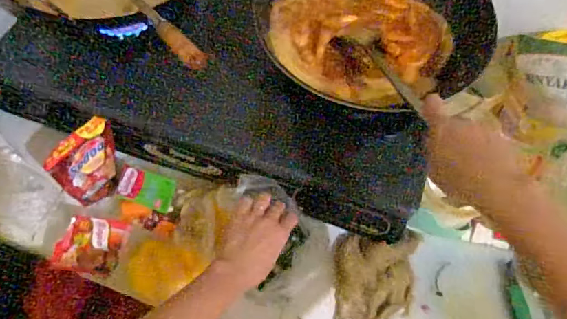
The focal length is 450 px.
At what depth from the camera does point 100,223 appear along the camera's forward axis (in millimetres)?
655

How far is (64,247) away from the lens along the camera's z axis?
62.9 centimetres

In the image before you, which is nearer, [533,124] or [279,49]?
[279,49]

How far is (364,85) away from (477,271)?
32.1cm

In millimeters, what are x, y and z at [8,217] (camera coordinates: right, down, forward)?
(-416, 88, 681)

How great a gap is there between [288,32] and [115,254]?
1.346 feet

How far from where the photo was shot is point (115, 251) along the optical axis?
0.647 m

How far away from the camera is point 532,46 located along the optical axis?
0.706m

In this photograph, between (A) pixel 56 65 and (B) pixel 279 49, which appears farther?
(A) pixel 56 65

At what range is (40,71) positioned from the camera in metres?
0.730

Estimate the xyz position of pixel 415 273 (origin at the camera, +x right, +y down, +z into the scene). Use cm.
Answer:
(19.5, 16.8, 66.3)

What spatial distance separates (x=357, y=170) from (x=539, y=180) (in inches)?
12.26

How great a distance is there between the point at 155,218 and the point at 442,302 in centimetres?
44.2

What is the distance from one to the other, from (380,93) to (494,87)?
23.2 centimetres

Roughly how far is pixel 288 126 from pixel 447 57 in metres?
0.262

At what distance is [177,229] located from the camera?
674 millimetres

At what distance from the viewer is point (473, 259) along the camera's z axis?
0.666 m

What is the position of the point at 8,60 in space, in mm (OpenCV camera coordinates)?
(-444, -161, 727)

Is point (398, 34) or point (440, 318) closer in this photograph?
point (440, 318)

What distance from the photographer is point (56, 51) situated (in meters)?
0.727

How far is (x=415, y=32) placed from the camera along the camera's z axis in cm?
70.3
